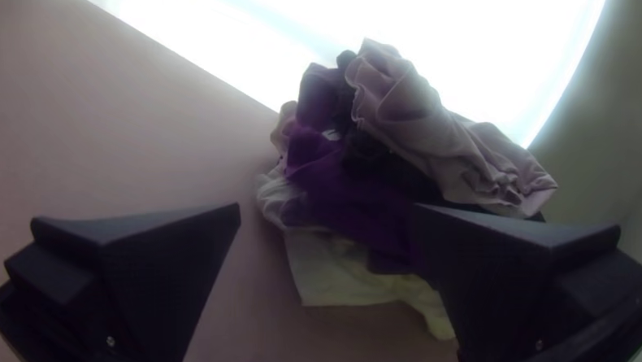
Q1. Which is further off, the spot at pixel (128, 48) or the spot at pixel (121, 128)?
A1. spot at pixel (128, 48)

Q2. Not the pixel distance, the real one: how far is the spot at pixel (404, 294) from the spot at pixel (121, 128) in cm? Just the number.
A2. 36.8

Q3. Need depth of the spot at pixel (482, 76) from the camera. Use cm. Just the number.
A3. 58.6

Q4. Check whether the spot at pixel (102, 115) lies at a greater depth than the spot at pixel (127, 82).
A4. No.

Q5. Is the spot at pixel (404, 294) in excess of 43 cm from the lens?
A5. No.

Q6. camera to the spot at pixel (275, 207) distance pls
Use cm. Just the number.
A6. 26.3

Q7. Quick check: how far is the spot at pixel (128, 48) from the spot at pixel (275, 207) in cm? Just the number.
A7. 43.0

